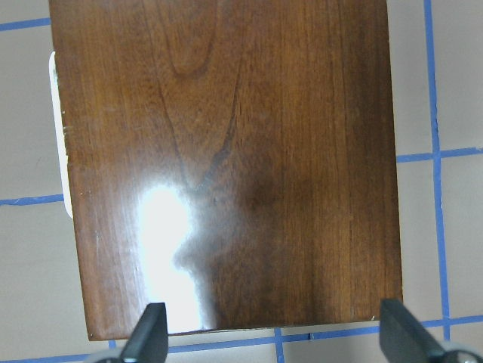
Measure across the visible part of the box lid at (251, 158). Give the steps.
True size ~ 25.9 cm
Opposite edges: (68, 170), (394, 149)
Size in the image = sqrt((394 - 68)**2 + (170 - 149)**2) = 327 px
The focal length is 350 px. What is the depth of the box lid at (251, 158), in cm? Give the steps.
Depth = focal length * true size / size in the image = 350 * 25.9 / 327 = 27.7 cm
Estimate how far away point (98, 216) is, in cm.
28.2
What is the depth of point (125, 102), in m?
0.28
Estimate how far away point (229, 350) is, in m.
0.51
